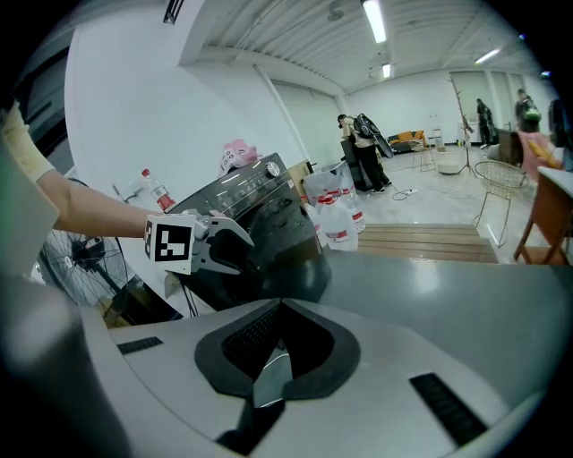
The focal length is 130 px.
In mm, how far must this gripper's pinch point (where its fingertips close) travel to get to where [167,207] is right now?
581

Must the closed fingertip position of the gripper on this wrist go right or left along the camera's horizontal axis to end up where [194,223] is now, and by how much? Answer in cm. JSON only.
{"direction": "left", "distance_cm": 12.3}

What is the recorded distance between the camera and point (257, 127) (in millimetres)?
1321

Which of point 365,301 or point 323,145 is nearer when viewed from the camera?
point 365,301

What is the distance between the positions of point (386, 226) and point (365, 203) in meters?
0.888

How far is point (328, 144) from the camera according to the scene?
2607 millimetres

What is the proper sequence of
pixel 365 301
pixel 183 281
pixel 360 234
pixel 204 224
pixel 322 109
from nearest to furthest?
pixel 204 224 → pixel 183 281 → pixel 365 301 → pixel 360 234 → pixel 322 109

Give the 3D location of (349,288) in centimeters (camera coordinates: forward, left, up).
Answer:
(76.9, -42.4, -35.5)

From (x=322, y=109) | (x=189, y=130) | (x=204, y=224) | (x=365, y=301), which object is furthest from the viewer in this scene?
(x=322, y=109)

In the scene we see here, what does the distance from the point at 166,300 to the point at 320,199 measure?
1359 millimetres

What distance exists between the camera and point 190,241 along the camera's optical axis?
17.7 cm

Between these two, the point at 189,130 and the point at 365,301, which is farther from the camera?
the point at 189,130

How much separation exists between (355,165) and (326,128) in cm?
129.0

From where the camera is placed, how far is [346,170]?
160.0cm

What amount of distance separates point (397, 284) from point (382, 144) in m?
2.216

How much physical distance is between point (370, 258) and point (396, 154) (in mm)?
4997

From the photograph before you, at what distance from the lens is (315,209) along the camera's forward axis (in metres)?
1.216

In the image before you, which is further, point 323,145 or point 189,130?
point 323,145

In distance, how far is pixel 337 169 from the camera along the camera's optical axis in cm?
142.7

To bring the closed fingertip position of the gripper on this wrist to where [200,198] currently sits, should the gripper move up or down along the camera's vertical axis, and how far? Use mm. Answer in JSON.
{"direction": "up", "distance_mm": 154}

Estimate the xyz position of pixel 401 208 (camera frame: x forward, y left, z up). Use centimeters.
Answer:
(146.4, -160.3, 31.9)

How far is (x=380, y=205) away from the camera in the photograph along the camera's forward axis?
1757 mm

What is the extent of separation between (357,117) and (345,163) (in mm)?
1029

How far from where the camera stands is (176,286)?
0.707 meters

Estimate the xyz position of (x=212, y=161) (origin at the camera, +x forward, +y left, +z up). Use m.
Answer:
(1.036, 0.618, 0.629)

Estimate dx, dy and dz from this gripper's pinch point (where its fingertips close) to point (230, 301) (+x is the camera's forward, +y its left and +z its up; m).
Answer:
(0.301, 0.167, -0.180)

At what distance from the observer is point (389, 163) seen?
3040 mm
